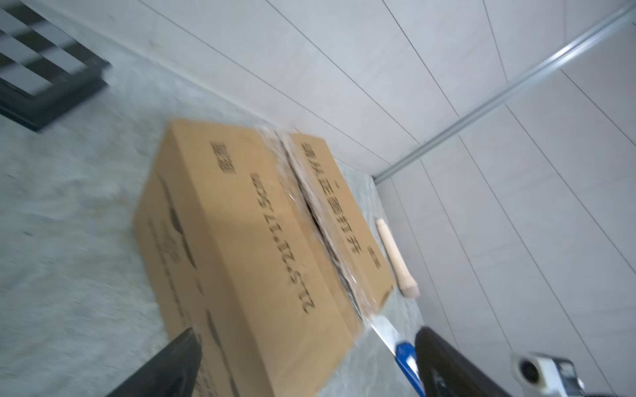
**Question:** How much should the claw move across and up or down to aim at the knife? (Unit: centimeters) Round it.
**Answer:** right: 10 centimetres, down: 13 centimetres

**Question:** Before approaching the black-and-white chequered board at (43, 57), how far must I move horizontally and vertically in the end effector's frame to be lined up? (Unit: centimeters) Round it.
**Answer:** left: 31 centimetres, up: 12 centimetres

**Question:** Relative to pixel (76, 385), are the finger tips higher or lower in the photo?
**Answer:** higher

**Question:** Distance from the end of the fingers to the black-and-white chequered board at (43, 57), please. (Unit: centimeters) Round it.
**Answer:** 42 centimetres

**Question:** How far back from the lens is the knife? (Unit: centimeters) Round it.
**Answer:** 22 centimetres

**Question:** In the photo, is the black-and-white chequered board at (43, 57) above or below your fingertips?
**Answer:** above

